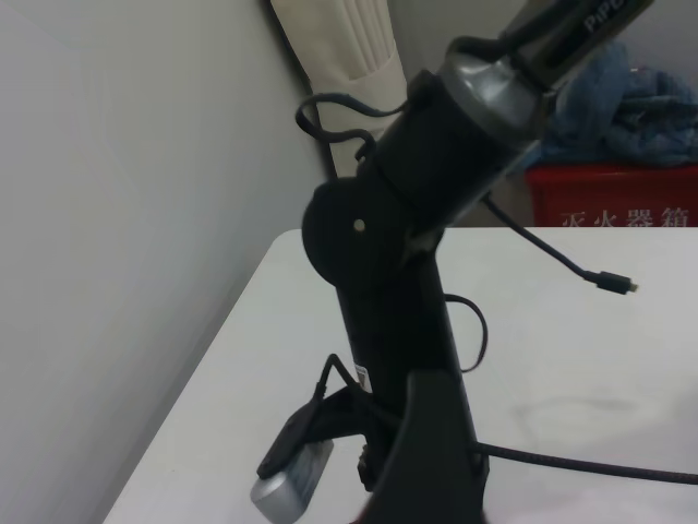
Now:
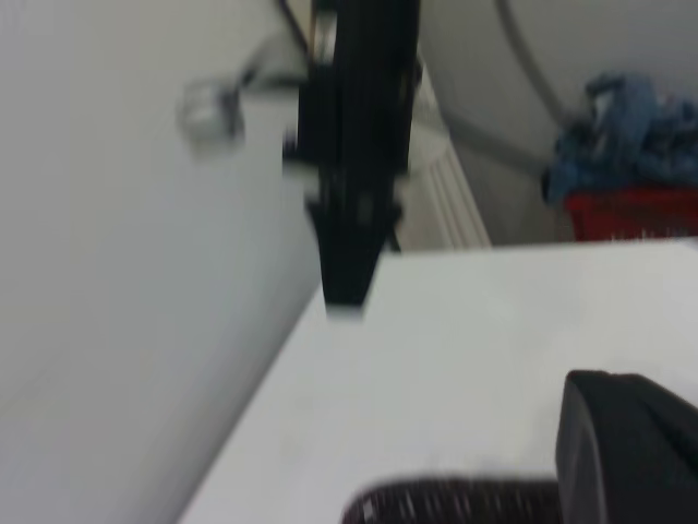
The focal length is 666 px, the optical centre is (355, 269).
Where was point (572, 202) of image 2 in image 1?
[534, 176]
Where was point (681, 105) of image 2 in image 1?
[655, 77]
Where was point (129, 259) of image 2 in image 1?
[33, 218]
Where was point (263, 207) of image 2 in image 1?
[202, 164]
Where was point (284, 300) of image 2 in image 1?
[223, 271]
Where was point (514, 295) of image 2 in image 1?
[485, 276]
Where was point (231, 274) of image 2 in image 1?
[163, 240]
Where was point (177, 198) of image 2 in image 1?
[97, 147]
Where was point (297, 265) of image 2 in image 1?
[240, 232]
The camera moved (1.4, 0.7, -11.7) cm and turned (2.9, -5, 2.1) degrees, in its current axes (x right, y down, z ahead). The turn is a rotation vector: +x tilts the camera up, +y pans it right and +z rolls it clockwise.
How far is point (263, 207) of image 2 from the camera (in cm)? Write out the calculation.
In image 1: (202, 164)
Lens distortion: small
Without the rotation = (202, 164) rotated by (-2.9, 5, -2.1) degrees = (260, 204)
Parallax in x = 260 - 263 = -3 px, too small to triangulate
Estimated depth ≈ 109.8 cm
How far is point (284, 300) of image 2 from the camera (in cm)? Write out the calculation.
In image 1: (223, 271)
Lens distortion: small
Without the rotation = (223, 271) rotated by (-2.9, 5, -2.1) degrees = (283, 308)
Parallax in y = 308 - 300 = 8 px, too small to triangulate
Estimated depth ≈ 114.4 cm
